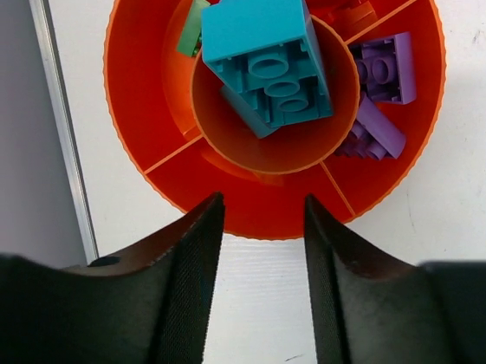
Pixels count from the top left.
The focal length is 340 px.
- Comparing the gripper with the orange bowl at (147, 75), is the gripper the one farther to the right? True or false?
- True.
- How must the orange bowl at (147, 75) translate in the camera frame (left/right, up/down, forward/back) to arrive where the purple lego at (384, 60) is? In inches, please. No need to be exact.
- Right by 5 in, up by 0 in, back by 1 in.
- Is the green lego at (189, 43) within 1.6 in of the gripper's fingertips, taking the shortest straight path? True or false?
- False.
